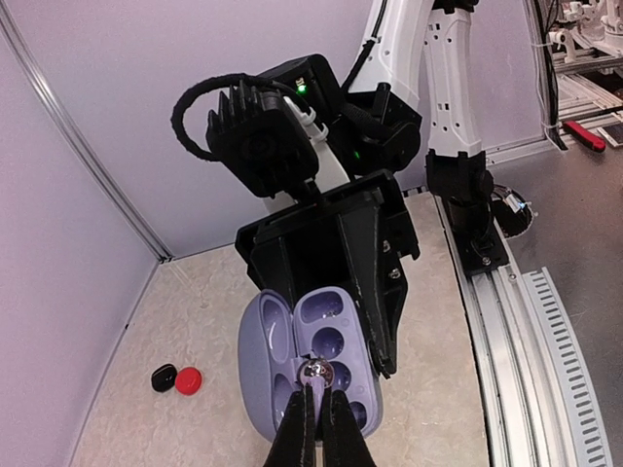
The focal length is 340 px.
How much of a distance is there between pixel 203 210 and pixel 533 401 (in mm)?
784

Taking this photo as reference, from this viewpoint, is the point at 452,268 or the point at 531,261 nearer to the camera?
the point at 531,261

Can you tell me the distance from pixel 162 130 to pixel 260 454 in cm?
65.9

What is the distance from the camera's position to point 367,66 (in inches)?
11.41

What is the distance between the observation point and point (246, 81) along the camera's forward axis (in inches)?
5.53

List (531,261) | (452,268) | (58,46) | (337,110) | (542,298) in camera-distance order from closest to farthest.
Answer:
(337,110) → (542,298) → (531,261) → (452,268) → (58,46)

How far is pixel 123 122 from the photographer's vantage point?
0.681m

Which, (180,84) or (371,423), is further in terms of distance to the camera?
(180,84)

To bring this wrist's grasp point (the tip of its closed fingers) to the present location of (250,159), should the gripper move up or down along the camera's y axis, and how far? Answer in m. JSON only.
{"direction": "up", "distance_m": 0.083}

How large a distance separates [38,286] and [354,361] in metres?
0.724

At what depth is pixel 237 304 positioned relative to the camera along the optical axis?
0.618 metres

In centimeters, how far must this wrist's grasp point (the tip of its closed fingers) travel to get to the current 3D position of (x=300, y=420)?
2.1

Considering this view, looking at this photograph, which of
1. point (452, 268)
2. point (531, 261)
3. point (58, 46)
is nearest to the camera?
point (531, 261)

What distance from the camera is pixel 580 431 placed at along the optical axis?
0.236 meters

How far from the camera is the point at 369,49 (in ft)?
0.942

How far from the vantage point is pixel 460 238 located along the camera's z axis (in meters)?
0.499

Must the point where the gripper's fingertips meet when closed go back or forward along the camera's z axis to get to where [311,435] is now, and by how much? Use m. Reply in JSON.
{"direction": "back", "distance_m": 0.025}

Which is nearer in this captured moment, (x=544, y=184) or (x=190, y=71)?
(x=544, y=184)

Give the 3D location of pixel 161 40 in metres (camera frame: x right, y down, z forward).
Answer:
(-0.299, -0.383, 0.559)

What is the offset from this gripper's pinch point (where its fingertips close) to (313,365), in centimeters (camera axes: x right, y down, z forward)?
(-0.1, -0.8, 1.2)

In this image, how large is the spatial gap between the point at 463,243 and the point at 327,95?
0.351 meters

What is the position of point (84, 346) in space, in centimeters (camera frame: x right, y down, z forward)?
(-50.4, 24.8, 61.6)

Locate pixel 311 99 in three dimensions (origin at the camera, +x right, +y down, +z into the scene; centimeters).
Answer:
(-0.1, -9.6, 23.3)

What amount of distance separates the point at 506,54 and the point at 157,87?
700 mm

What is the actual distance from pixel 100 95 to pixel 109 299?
0.480 meters

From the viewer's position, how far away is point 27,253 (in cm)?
53.9

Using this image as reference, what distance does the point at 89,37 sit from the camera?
54.6cm
